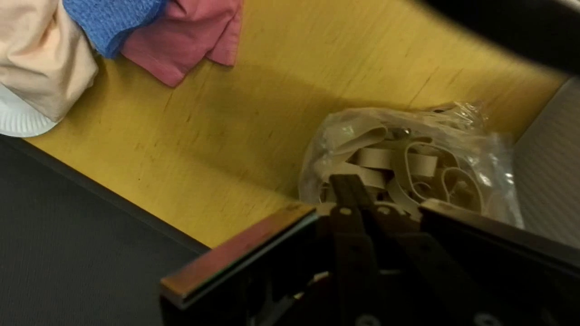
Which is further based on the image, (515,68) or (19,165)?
(19,165)

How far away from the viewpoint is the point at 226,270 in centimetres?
9.1

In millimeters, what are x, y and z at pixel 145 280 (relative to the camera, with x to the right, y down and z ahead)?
(-207, 166, 477)

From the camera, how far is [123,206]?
1.578 ft

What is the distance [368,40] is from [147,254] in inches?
16.31

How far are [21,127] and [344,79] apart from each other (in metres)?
0.428

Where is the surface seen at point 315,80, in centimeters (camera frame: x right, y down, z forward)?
(2.7, -8.8, 35.0)

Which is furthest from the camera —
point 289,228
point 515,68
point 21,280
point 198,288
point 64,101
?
point 21,280

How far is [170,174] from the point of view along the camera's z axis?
1.440ft

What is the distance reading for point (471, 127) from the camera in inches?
12.59

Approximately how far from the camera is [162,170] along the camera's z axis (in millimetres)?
438

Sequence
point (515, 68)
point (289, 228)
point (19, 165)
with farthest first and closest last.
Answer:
point (19, 165) → point (515, 68) → point (289, 228)

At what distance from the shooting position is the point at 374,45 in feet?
1.064

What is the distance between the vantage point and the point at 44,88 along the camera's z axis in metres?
0.365

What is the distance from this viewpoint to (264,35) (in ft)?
1.124

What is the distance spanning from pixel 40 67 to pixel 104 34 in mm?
89

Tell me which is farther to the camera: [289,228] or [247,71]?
[247,71]

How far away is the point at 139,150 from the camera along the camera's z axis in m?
0.434

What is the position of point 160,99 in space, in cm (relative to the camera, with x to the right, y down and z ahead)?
(-15.5, -7.8, 39.8)

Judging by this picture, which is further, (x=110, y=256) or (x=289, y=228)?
(x=110, y=256)

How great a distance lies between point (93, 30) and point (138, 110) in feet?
0.342

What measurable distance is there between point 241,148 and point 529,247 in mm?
333

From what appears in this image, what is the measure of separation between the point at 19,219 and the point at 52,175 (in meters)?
0.070
